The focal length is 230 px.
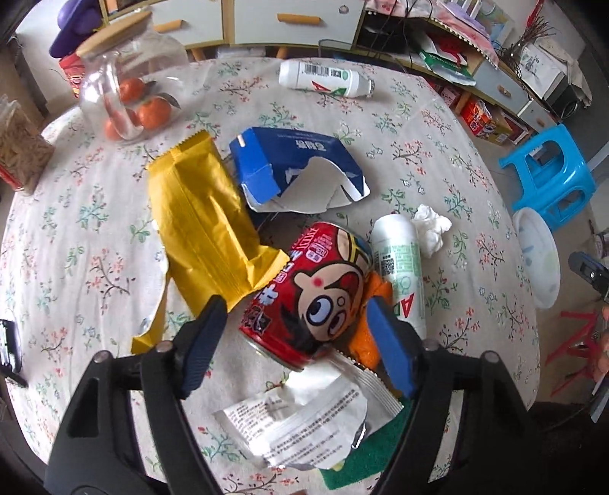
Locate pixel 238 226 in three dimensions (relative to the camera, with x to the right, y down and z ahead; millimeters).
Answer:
(-36, -8, 143)

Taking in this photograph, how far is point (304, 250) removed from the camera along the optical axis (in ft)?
0.444

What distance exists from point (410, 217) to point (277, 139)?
0.139 m

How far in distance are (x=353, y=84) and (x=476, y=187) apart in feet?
0.667

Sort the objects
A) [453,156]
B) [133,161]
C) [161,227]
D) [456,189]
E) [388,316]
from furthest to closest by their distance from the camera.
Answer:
1. [453,156]
2. [456,189]
3. [133,161]
4. [161,227]
5. [388,316]

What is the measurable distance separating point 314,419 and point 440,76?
102.0 cm

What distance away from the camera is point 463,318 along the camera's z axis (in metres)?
0.171

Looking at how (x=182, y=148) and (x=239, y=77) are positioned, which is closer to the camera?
(x=182, y=148)

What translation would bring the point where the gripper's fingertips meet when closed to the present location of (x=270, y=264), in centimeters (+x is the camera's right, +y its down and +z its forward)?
(-1.5, -2.0, 0.8)

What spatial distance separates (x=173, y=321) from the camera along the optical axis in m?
0.144

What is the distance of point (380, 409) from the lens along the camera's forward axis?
96mm

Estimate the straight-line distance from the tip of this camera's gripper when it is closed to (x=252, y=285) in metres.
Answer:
0.027

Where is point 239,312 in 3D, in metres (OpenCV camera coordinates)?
(-0.039, 0.051, 0.155)

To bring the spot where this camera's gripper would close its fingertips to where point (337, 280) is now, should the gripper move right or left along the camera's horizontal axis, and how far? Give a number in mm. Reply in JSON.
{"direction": "right", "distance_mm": 23}

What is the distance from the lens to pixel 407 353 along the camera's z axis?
68 mm

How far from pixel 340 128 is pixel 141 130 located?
21.0 centimetres

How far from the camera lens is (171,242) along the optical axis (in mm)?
126

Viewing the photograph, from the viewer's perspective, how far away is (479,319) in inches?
6.76

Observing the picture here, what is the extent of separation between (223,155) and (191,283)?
4.83 inches

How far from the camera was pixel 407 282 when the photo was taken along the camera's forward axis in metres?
0.141

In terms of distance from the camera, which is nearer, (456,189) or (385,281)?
(385,281)

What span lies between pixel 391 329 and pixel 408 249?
84 millimetres

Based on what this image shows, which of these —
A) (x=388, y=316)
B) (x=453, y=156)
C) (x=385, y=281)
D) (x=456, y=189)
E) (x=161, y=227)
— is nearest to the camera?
(x=388, y=316)

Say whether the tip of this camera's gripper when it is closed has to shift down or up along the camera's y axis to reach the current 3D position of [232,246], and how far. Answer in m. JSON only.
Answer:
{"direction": "up", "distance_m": 0.031}

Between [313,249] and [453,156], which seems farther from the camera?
[453,156]

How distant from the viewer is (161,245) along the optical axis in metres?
0.162

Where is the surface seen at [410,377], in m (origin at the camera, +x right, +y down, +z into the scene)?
(0.038, 0.046, 0.061)
